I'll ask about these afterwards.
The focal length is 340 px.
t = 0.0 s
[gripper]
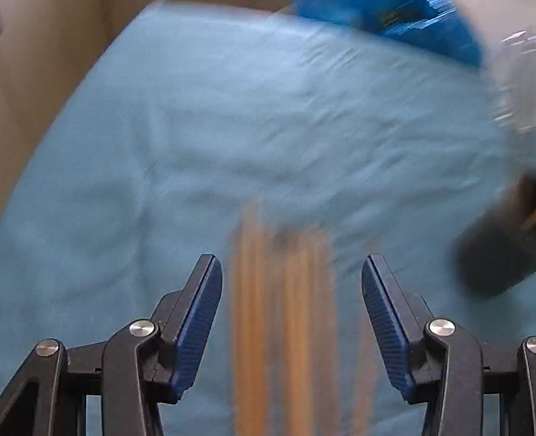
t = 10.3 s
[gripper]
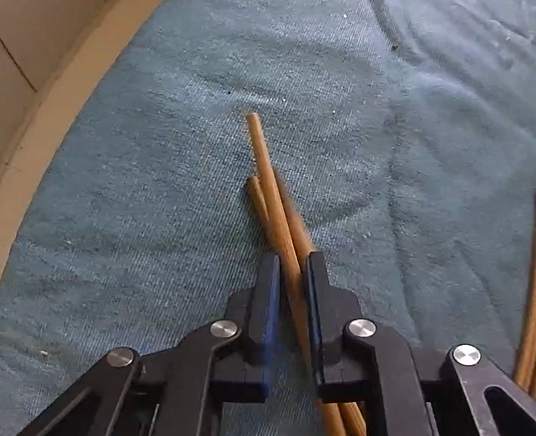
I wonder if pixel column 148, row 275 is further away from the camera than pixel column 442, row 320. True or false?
false

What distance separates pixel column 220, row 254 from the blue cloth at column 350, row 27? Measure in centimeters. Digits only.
15.0

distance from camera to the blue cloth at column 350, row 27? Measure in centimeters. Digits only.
17.4

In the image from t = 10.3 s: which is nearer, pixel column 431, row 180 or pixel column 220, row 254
pixel column 220, row 254

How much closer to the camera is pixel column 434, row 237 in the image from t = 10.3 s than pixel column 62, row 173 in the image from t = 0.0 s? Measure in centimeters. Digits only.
12.1

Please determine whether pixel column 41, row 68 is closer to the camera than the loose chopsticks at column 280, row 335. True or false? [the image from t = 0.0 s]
false

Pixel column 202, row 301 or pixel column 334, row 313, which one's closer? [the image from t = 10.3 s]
pixel column 334, row 313

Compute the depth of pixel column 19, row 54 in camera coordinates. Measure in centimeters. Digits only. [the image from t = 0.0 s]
79.4

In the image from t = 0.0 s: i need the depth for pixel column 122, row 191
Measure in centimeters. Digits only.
27.9

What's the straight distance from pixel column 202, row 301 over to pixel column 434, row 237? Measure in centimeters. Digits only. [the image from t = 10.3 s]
11.5

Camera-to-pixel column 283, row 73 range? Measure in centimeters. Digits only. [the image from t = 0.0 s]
39.4

